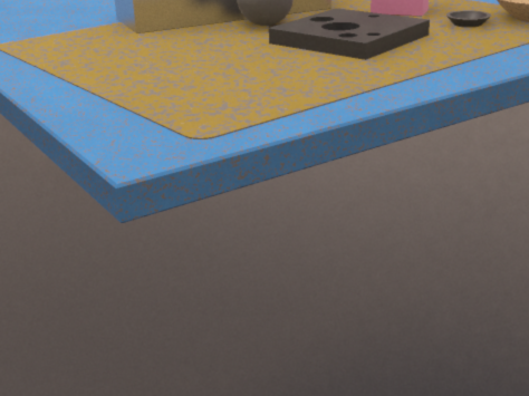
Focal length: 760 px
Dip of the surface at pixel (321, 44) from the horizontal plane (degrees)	90
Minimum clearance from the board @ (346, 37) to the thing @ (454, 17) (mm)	46
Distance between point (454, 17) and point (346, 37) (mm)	175
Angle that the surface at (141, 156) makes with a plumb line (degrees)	90
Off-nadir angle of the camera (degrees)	65
